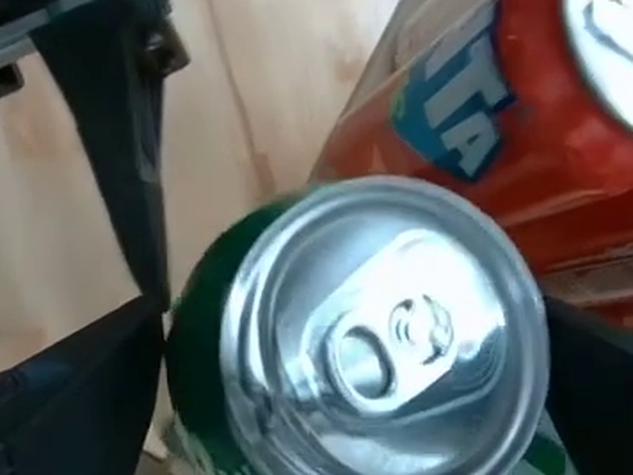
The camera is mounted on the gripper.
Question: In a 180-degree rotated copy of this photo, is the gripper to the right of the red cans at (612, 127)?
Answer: Yes.

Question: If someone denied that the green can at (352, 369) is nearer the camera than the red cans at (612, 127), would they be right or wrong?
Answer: Wrong.

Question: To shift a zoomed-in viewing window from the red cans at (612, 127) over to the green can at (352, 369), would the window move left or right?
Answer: Left.

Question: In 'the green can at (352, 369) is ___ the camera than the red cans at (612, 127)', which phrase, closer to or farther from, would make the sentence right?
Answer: Closer to.

